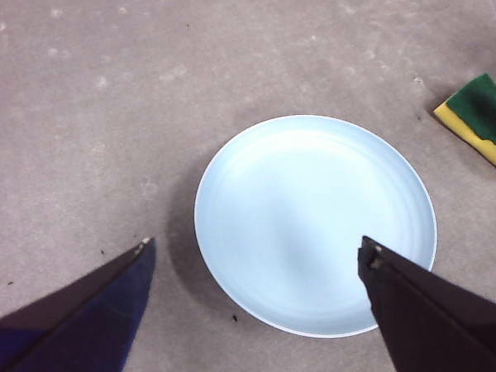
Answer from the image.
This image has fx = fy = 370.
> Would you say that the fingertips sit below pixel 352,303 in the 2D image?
No
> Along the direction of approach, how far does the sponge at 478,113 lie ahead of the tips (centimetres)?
25.4 centimetres
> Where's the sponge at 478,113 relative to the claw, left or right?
Right
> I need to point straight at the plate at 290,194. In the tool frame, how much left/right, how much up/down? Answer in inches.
Right: 1.2 inches / down: 2.7 inches
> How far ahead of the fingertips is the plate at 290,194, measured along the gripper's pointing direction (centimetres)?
20.4 centimetres
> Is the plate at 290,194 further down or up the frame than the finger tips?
Up
